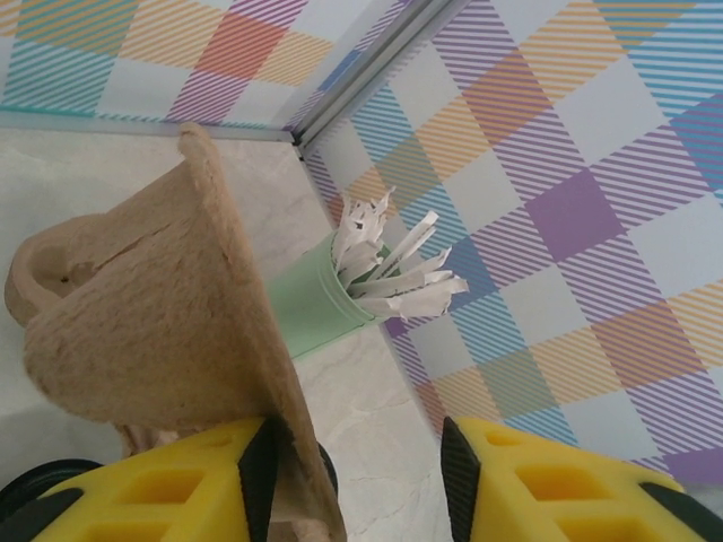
Query: Can you tell me whether pixel (158, 133) or pixel (415, 386) is closer to the camera?
1) pixel (158, 133)
2) pixel (415, 386)
Result: 1) pixel (158, 133)
Query: Is pixel (359, 302) less than 80 centimeters from the camera?
1) No
2) Yes
Result: 2) Yes
Query: Pixel (163, 154) and pixel (234, 278): which one is nearer to the camera?
1) pixel (234, 278)
2) pixel (163, 154)
Result: 1) pixel (234, 278)
Query: Which is closer to the camera if you compare pixel (221, 484) and pixel (508, 229)?
1) pixel (508, 229)
2) pixel (221, 484)
Result: 2) pixel (221, 484)
